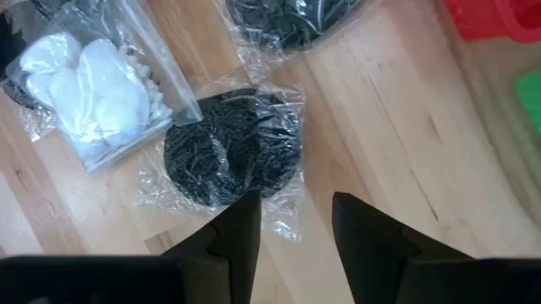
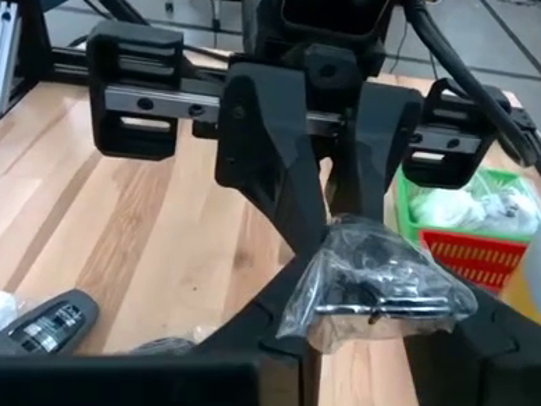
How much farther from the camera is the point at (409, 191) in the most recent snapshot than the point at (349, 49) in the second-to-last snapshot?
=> 33.9 centimeters
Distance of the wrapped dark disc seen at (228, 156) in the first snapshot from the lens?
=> 17.8 centimeters
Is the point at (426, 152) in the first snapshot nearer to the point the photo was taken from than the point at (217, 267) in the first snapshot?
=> no
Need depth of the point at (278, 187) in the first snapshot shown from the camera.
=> 18.0 centimeters
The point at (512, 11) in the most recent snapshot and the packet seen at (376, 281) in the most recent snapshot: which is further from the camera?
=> the point at (512, 11) in the most recent snapshot
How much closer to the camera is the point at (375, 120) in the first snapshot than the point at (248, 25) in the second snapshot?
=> 6.9 centimeters
